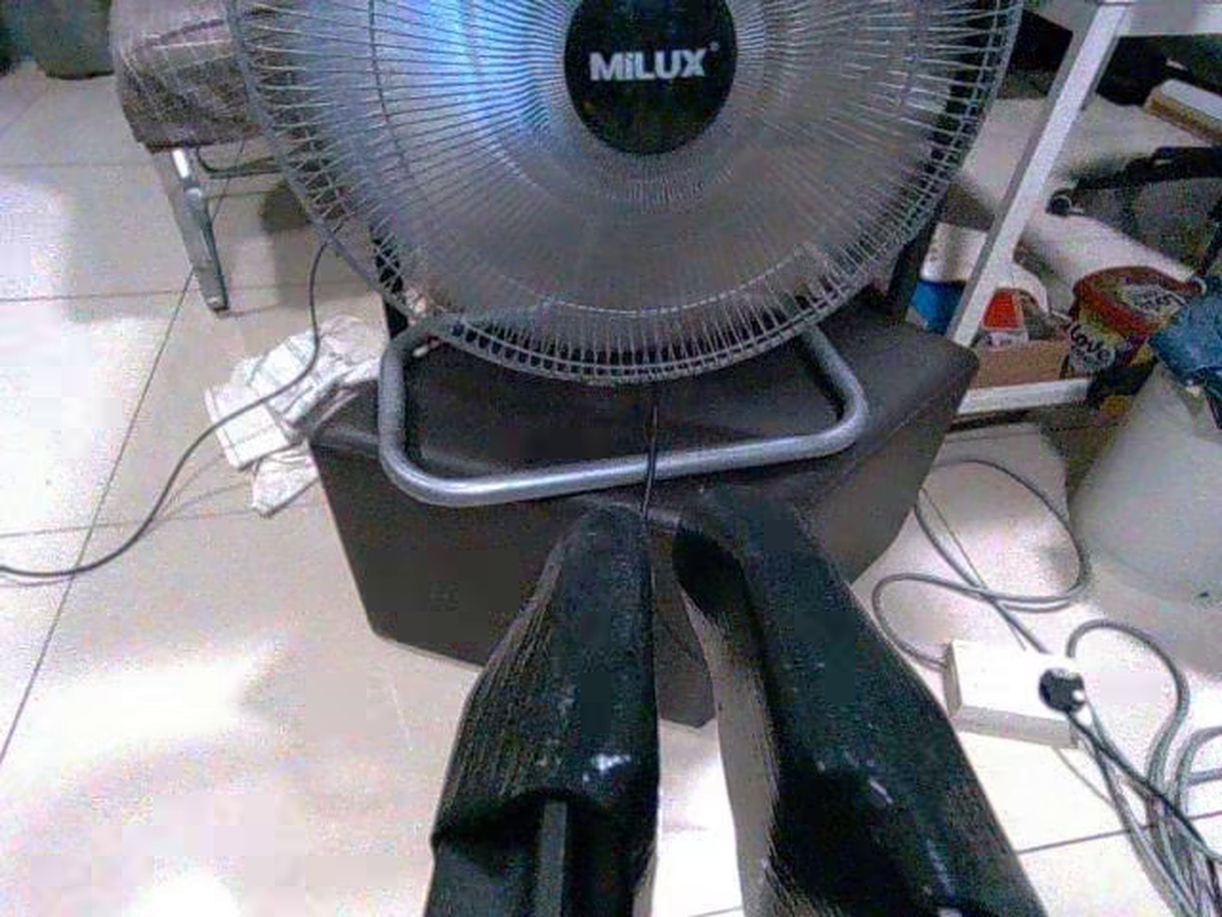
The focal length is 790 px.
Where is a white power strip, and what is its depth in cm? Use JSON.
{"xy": [990, 682], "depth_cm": 83.5}
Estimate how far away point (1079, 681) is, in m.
0.827
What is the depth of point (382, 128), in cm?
45.6
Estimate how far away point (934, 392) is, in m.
0.758
